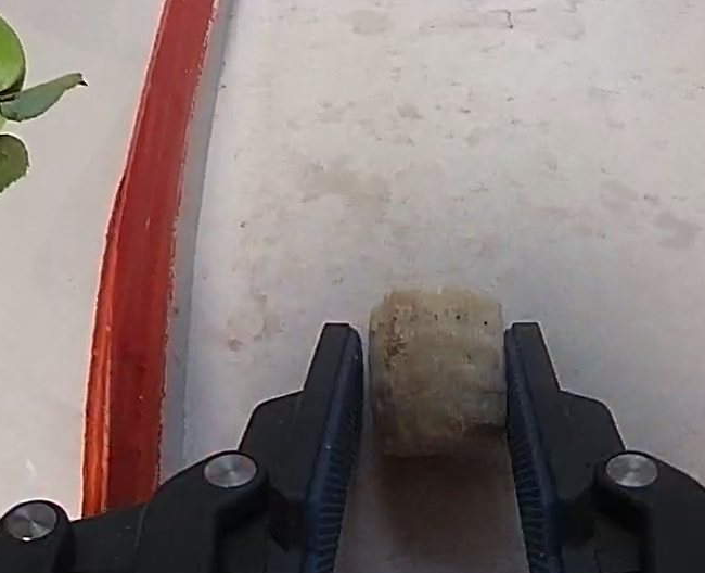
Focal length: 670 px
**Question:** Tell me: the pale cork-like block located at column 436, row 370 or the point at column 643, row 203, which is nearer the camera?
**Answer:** the pale cork-like block located at column 436, row 370

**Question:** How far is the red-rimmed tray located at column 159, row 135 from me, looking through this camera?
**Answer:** 5.0 in

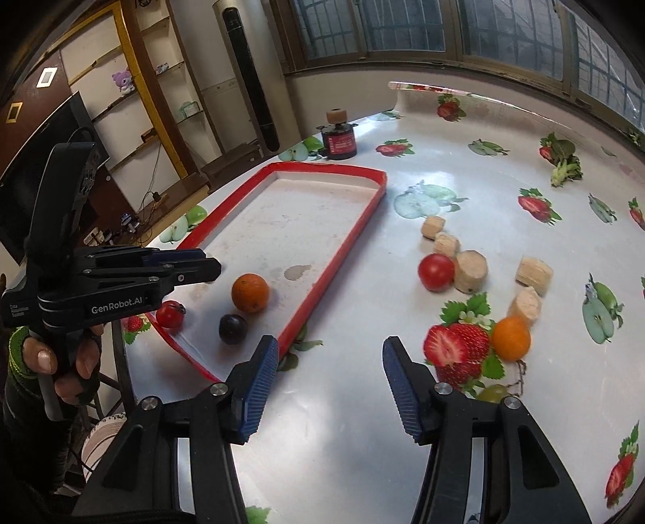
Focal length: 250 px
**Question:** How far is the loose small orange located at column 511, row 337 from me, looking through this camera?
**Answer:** 5.6 in

